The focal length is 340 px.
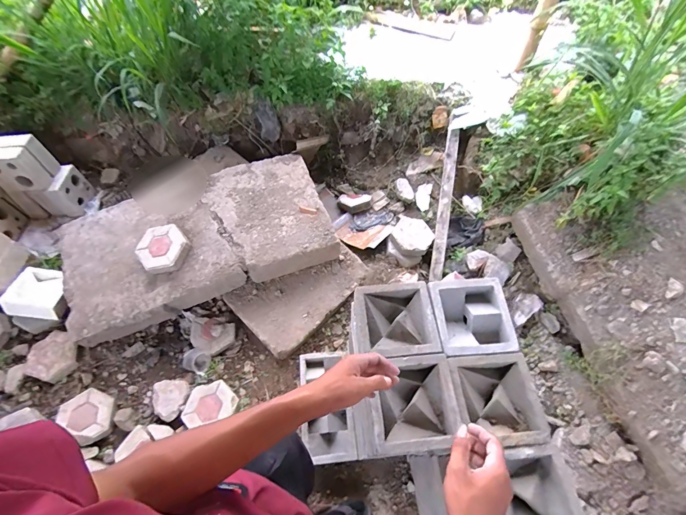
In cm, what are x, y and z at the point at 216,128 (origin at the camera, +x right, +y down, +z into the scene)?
(-70.6, -71.8, 187.0)

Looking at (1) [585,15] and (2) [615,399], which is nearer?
(2) [615,399]

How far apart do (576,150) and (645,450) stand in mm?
1190

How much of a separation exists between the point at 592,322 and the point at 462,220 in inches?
29.69

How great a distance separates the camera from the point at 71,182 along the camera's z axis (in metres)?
1.733

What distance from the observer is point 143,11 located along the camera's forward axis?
161.4 centimetres

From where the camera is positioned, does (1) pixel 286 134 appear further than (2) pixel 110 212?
Yes

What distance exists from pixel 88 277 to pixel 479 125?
1.973 m

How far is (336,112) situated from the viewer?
191.4cm

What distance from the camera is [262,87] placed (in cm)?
178.0

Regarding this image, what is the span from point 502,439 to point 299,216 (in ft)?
3.748

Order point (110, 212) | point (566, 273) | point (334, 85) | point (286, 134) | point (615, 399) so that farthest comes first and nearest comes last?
point (286, 134), point (334, 85), point (110, 212), point (566, 273), point (615, 399)

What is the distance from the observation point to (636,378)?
3.942ft

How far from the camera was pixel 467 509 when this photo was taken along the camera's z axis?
0.376 meters

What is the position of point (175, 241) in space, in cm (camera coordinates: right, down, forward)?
(-70.9, -7.0, 142.4)

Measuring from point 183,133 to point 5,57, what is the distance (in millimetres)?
743

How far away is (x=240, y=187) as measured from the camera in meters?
1.608

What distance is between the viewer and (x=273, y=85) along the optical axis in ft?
5.687

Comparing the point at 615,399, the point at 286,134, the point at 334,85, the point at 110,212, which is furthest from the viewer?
the point at 286,134

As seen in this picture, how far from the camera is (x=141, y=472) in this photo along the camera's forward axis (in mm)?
373

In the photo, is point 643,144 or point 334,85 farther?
point 334,85

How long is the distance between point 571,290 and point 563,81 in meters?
1.048

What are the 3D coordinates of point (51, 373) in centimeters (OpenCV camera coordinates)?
(-121.4, 48.5, 139.8)
